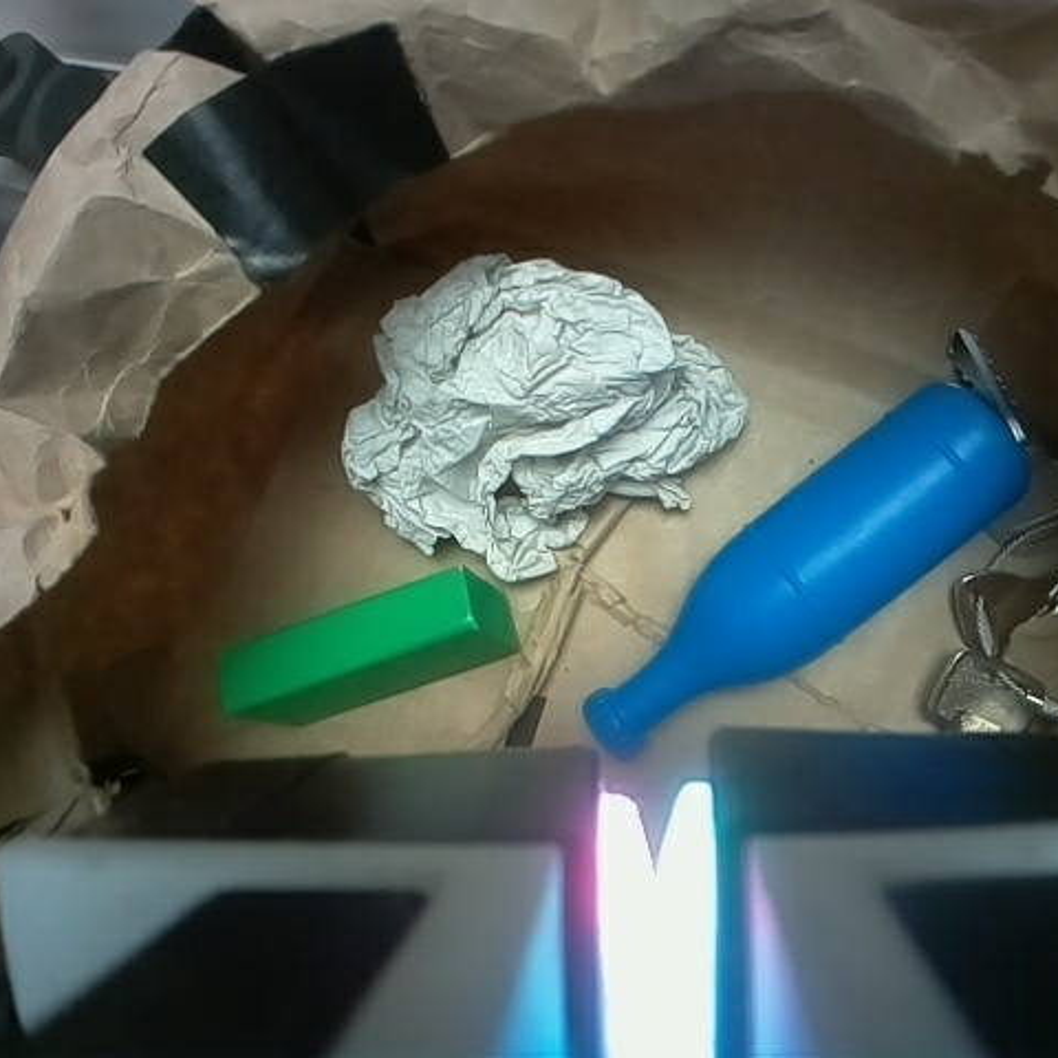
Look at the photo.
What does the green rectangular block measure lengthwise?
Based on the photo, the length of the green rectangular block is estimated at 6.8 centimetres.
